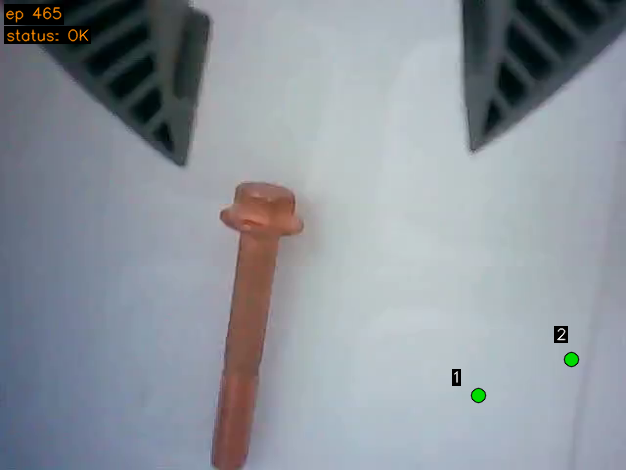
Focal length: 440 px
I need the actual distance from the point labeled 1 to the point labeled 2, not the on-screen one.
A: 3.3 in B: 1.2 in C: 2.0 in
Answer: C
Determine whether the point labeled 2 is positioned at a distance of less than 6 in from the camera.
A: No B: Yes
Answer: A
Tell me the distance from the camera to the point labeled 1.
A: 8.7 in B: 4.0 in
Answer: A
